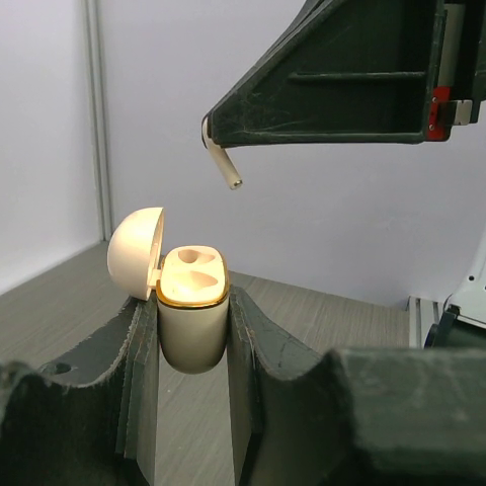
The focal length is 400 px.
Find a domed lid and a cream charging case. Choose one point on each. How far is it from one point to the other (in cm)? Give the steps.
Domed lid: at (136, 243), depth ~ 12.0 cm
Cream charging case: at (189, 284), depth ~ 12.7 cm
Offset across the image ~ 2.0 cm
Depth offset = 12.7 - 12.0 = 0.7 cm
Total distance = sqrt(offset across the image**2 + depth offset**2) = sqrt(2.0**2 + 0.7**2) = 2.1 cm
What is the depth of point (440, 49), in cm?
14.3
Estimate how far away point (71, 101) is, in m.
0.903
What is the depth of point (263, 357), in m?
0.078
